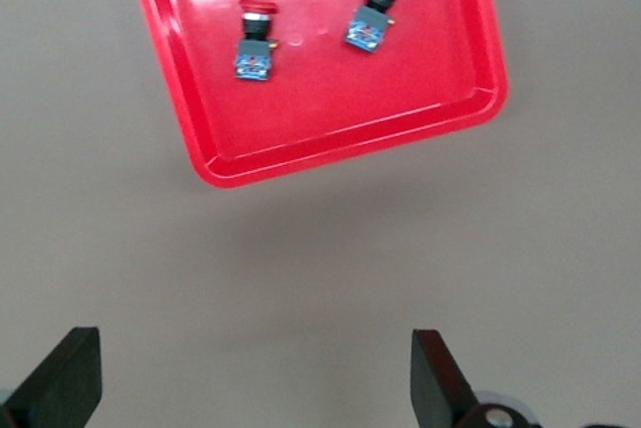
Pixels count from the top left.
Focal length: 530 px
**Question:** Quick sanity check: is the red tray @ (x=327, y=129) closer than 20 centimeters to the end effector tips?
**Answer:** No

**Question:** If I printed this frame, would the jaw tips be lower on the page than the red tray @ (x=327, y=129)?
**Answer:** Yes

